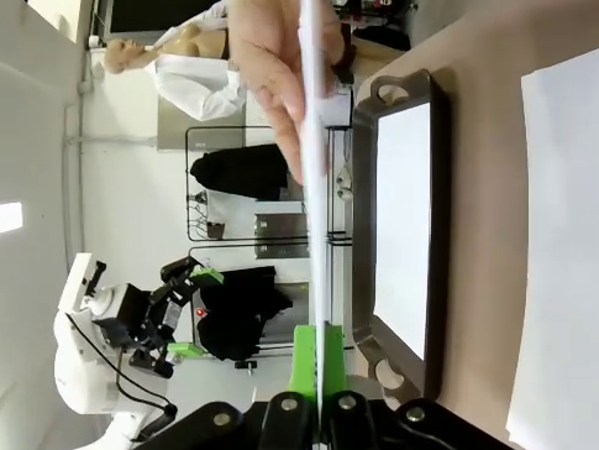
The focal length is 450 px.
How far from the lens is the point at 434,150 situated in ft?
1.380

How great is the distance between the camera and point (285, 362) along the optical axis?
4844mm

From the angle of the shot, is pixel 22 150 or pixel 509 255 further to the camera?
pixel 22 150

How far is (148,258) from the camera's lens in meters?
4.302

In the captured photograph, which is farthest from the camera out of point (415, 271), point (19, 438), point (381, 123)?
point (19, 438)

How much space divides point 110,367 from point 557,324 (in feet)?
1.745

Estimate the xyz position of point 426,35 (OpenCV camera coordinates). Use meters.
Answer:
(0.734, -1.102, 2.362)

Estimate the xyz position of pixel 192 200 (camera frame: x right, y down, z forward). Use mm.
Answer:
(-1026, -227, 4175)

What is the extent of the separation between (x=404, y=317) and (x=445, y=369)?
0.391 ft

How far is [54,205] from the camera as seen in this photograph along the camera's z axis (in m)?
3.568

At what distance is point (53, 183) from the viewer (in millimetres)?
3550

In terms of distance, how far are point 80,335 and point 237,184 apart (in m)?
3.399

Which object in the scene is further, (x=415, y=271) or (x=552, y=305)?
(x=415, y=271)

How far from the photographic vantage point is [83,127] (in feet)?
13.485

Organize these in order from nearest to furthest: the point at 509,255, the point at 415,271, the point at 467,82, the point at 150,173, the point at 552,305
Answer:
1. the point at 552,305
2. the point at 509,255
3. the point at 467,82
4. the point at 415,271
5. the point at 150,173

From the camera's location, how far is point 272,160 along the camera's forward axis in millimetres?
3960

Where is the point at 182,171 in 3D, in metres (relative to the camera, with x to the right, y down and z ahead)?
(-1.150, -0.521, 4.248)

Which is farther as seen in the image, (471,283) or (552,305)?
(471,283)

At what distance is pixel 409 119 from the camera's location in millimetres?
531

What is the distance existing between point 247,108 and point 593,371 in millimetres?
4239

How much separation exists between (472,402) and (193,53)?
194.6 cm

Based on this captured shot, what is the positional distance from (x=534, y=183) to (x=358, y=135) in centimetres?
41.0

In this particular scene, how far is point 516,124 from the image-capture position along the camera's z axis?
318 mm
